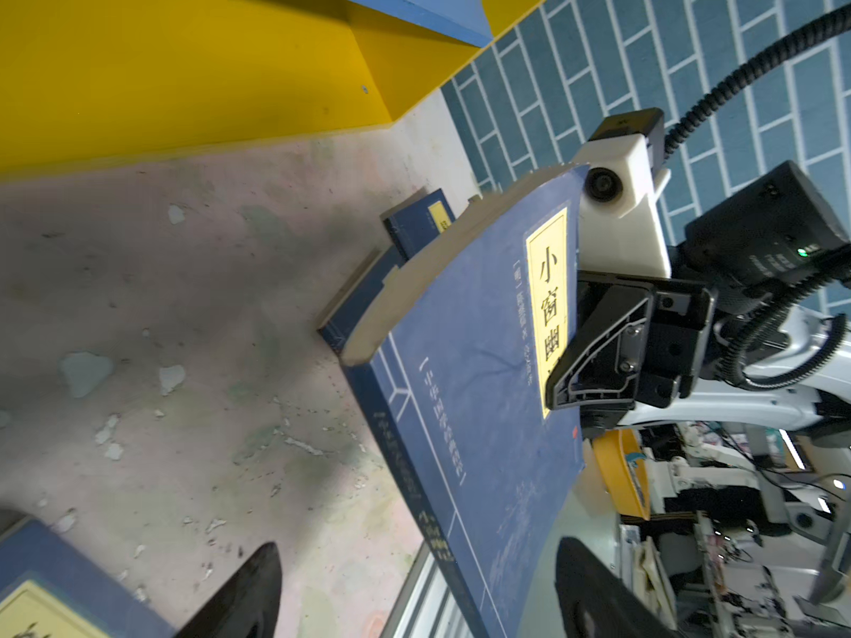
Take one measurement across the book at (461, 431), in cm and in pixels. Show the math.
True size ≈ 12.3 cm
Opposite edges: (460, 607), (463, 214)
Size in pixels = sqrt((463 - 460)^2 + (607 - 214)^2) = 393 px
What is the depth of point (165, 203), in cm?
21.7
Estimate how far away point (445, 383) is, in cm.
9.5
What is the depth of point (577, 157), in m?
0.167
